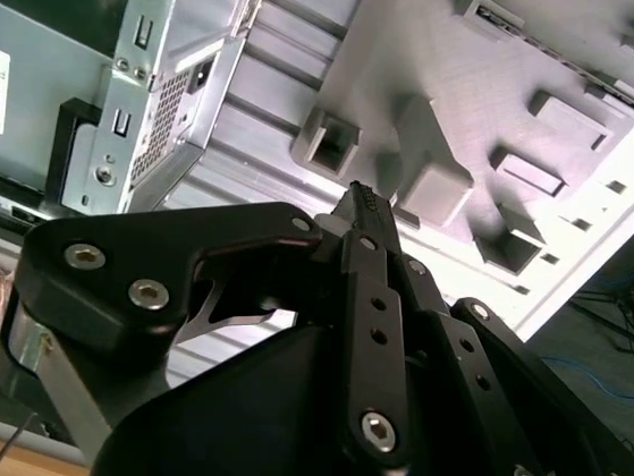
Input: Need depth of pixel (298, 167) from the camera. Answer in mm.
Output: 367 millimetres.
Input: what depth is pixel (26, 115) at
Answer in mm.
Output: 197 millimetres.
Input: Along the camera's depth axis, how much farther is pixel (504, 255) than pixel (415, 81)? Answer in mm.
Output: 49 millimetres.
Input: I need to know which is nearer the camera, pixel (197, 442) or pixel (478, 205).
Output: Pixel (197, 442).
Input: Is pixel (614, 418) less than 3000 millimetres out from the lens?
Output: Yep.
